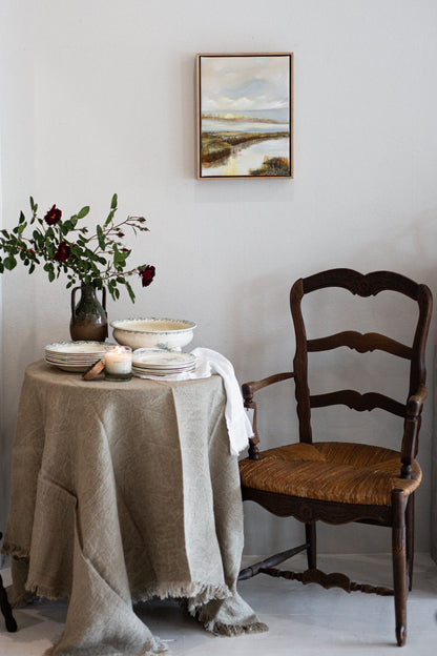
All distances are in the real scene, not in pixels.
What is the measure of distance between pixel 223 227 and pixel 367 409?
2.77 ft

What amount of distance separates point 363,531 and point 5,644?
137cm

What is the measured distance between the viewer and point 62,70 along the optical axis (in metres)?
2.70

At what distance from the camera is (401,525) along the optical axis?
2090 mm

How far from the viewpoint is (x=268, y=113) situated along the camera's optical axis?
2703mm

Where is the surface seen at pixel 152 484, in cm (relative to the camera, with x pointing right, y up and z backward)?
(-19, -44, -212)

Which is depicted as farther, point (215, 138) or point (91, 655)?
point (215, 138)

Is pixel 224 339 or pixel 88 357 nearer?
pixel 88 357

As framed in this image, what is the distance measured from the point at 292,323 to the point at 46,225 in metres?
0.99

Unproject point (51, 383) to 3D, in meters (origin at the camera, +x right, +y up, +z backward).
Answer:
(-0.48, -0.16, -2.17)

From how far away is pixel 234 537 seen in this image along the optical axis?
2248 millimetres

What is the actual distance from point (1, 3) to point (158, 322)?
4.14 ft

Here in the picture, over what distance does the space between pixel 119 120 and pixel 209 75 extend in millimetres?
365

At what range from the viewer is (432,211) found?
110 inches

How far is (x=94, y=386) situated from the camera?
2111mm

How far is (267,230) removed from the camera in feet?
9.13

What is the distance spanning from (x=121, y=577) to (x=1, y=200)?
4.68ft

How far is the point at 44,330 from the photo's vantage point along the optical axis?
2797mm

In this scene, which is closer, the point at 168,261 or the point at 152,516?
the point at 152,516

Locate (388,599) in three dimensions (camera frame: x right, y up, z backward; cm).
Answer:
(57, -91, -251)

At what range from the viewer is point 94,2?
2.68m
